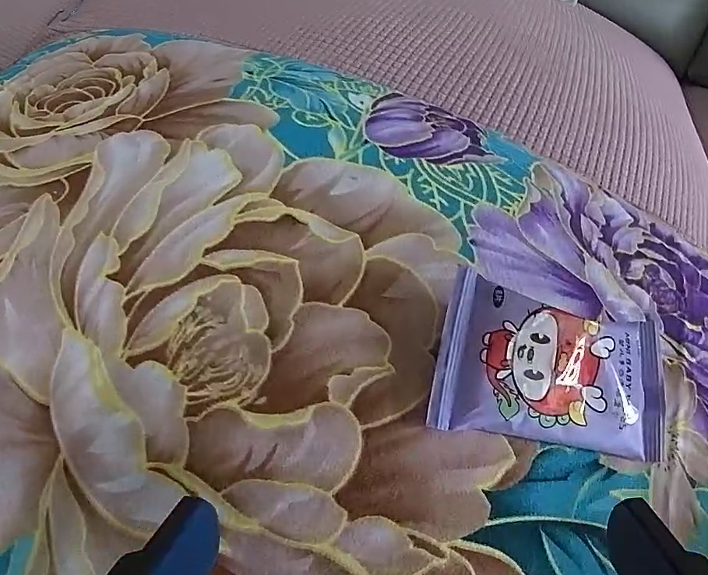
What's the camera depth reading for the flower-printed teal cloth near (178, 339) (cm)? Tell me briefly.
17.0cm or so.
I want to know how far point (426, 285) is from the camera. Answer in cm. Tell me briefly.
Around 20.2cm.
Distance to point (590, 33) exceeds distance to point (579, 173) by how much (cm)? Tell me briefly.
Close to 19.5cm.
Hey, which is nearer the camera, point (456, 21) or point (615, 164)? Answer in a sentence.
The nearer one is point (615, 164).
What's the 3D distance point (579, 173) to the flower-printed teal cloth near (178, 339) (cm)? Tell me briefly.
Straight line: 26.0cm.
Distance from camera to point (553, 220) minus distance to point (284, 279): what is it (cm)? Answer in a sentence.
Point (553, 220) is 4.7cm farther back.
